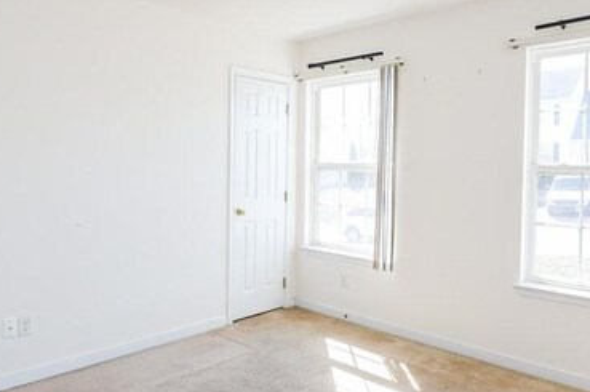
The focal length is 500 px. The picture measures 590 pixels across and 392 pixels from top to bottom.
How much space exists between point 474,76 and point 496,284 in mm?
1440

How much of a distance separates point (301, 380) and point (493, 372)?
1.28 meters

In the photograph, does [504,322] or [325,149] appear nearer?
[504,322]

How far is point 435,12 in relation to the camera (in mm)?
3712

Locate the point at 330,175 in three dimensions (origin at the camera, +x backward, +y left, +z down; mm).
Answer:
(-4636, -312, -199)

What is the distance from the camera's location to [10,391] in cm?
285

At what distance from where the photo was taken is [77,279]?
317 centimetres

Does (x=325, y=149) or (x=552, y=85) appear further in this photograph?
(x=325, y=149)

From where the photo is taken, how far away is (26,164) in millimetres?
2871

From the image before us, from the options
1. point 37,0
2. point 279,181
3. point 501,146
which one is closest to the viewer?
point 37,0

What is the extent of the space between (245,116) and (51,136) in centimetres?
167

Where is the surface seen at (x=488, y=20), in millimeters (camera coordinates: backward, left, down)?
(-3473, -1314, -1210)

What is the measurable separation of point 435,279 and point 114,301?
2327mm

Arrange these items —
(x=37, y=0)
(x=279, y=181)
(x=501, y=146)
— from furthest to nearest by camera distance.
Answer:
(x=279, y=181), (x=501, y=146), (x=37, y=0)

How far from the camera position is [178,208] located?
3749mm

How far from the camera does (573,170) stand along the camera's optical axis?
3269mm

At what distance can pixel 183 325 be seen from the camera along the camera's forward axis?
3834 mm

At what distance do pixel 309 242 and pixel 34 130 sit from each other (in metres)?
2.66

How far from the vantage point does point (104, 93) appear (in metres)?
3.22

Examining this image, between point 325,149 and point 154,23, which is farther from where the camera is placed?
point 325,149

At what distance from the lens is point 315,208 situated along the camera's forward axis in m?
4.75

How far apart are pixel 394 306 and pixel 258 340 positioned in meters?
1.11

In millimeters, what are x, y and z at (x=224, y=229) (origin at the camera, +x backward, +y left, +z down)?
(-4113, 592, 273)
